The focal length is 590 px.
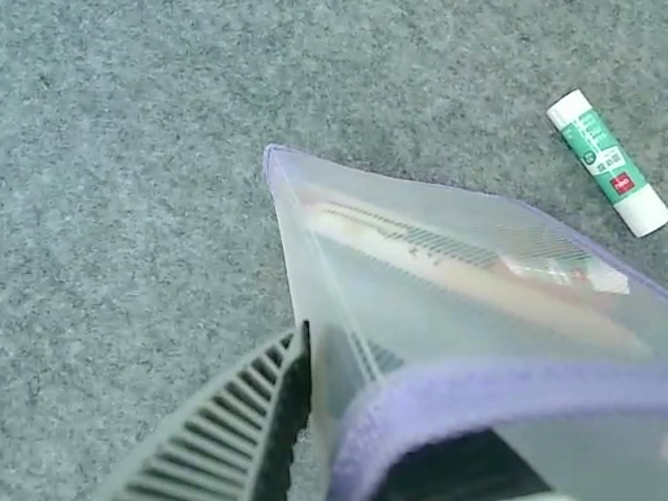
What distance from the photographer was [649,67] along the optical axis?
1.045ft

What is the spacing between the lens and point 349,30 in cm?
31.8

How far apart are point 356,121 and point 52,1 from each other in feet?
0.564

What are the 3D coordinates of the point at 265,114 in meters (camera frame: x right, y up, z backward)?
(-0.036, 0.071, -0.309)

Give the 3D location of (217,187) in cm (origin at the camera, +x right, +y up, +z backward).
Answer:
(-5.9, 3.2, -30.2)

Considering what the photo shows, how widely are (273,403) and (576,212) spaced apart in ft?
0.804

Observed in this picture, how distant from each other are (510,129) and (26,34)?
258 mm

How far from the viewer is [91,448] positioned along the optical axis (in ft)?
0.913

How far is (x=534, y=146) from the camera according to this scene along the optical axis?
309 millimetres

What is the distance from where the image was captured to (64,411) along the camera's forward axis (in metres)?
0.281

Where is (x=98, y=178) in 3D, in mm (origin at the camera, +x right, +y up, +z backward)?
(-118, 36, -301)

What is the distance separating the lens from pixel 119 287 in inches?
11.50

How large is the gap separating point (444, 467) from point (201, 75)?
0.886 feet

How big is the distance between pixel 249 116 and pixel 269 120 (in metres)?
0.010

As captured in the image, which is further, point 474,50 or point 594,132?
point 474,50

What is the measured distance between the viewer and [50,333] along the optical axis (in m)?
0.287

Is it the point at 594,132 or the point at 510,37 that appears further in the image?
the point at 510,37

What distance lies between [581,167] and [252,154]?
6.83 inches

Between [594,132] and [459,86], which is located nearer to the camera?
[594,132]

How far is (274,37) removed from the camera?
31.6 cm

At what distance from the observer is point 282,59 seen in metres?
0.314
